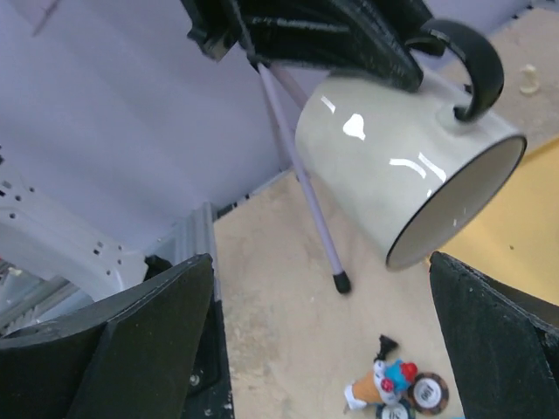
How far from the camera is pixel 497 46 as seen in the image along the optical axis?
0.604 m

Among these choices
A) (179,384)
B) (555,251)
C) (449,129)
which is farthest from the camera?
(555,251)

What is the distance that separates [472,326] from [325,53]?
0.437 feet

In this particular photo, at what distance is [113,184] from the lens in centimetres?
74.8

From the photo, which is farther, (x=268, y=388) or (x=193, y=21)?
(x=268, y=388)

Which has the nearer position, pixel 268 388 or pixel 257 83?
pixel 268 388

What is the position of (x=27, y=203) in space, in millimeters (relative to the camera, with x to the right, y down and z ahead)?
(-249, -5, 404)

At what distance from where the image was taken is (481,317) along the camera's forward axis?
9.5cm

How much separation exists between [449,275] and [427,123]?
0.216ft

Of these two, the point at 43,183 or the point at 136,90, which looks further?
the point at 43,183

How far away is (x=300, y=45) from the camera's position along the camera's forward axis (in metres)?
0.177

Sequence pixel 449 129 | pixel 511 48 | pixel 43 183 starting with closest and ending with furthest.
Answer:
1. pixel 449 129
2. pixel 511 48
3. pixel 43 183

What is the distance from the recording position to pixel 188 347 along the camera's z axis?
12.1 cm

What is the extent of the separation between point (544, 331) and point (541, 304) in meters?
0.021

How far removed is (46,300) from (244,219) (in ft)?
1.999

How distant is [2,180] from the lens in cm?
39.0

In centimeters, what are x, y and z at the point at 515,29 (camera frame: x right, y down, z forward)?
(40.2, -30.9, 60.4)

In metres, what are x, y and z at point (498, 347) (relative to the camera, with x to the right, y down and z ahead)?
(0.054, 0.034, 0.087)

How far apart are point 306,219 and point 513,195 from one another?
0.301m

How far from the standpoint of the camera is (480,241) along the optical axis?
41.1cm

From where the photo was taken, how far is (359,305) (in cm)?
45.6

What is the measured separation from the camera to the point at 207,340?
1.829ft

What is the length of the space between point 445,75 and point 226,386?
60.3 centimetres
